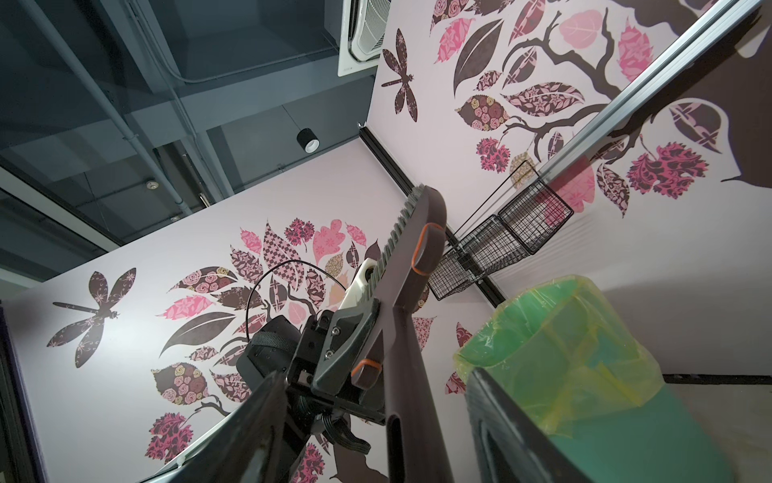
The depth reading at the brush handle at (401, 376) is 5 inches.
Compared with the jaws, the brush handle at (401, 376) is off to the right.
